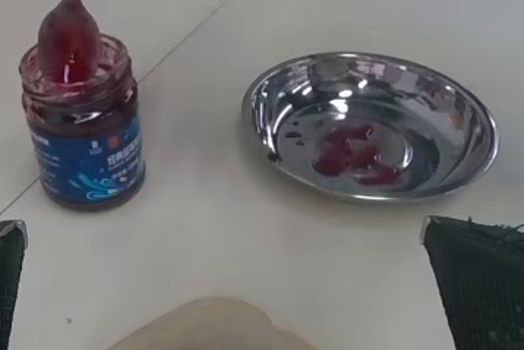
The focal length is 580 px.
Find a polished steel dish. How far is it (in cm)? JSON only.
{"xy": [356, 125], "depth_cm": 35.3}
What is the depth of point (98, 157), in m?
0.285
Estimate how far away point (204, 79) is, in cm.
40.8
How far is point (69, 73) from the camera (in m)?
0.264
